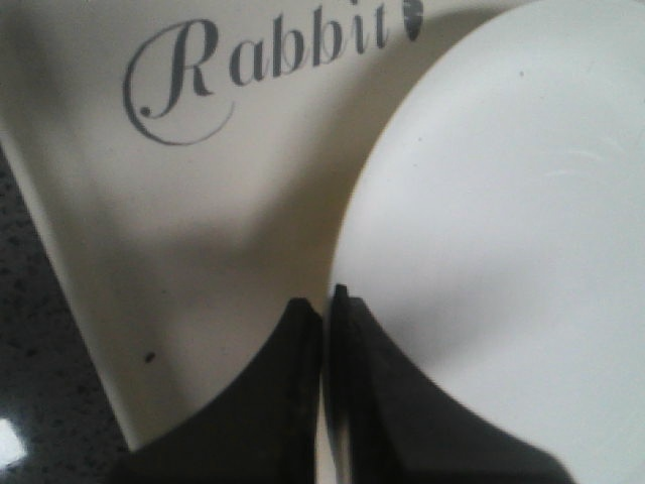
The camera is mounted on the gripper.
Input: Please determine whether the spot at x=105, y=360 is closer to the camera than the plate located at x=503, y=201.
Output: Yep
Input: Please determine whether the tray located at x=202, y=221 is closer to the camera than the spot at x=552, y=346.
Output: Yep
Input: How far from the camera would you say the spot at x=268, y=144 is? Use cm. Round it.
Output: The depth of the spot at x=268, y=144 is 14 centimetres.
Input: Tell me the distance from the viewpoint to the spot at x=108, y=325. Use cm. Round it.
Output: The depth of the spot at x=108, y=325 is 13 centimetres.
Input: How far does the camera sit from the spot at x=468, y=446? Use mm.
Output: The distance between the lens and the spot at x=468, y=446 is 61 millimetres.
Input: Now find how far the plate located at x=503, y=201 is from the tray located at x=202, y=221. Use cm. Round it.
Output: Taking depth into account, the tray located at x=202, y=221 and the plate located at x=503, y=201 are 10 centimetres apart.
